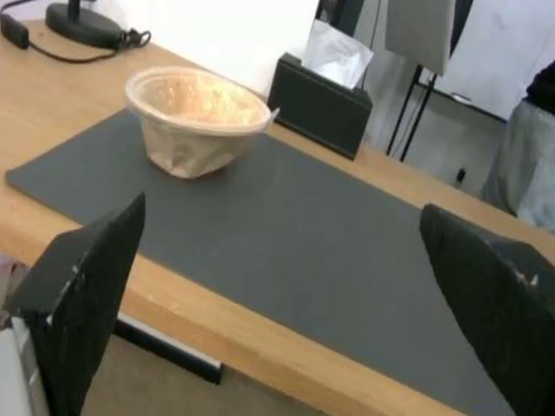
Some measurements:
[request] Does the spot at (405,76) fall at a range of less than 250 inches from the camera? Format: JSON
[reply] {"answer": true}
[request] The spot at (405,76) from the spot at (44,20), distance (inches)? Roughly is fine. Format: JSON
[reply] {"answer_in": 105}
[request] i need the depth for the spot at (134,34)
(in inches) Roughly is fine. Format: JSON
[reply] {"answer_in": 30}
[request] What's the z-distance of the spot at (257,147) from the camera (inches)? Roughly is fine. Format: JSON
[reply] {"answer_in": 23}
